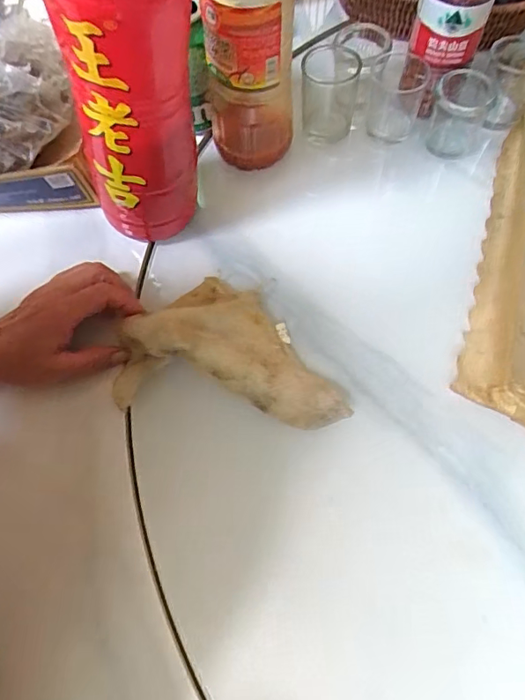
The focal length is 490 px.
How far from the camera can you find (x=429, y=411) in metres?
0.395

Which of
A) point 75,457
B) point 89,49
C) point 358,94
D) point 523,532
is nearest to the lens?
point 89,49

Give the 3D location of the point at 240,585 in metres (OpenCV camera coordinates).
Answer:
(-0.016, 0.170, 0.355)

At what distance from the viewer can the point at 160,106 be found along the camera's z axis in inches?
12.67

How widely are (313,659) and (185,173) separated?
36.6 cm

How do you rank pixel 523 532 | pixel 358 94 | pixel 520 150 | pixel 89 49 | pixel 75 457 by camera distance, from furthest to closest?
pixel 358 94 → pixel 520 150 → pixel 75 457 → pixel 523 532 → pixel 89 49

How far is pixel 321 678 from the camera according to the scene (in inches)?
12.80

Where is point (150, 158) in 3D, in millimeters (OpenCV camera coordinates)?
(-83, -141, 362)

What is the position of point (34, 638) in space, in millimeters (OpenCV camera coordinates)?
(-166, 210, 359)

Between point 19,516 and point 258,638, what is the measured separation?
0.209 meters

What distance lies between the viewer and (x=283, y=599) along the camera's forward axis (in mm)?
348

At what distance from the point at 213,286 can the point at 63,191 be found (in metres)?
0.166

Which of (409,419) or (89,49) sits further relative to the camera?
(409,419)

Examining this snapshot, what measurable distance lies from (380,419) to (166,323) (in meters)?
0.185

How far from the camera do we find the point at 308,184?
20.27 inches

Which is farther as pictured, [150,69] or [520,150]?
[520,150]

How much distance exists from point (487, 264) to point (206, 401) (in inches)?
10.97

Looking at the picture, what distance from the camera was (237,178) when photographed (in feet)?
1.670

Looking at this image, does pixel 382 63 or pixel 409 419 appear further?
pixel 382 63

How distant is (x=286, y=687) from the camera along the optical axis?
0.322 meters

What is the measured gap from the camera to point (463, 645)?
1.073 ft

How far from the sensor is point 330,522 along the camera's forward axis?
1.199 ft

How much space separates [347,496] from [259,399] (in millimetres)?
98
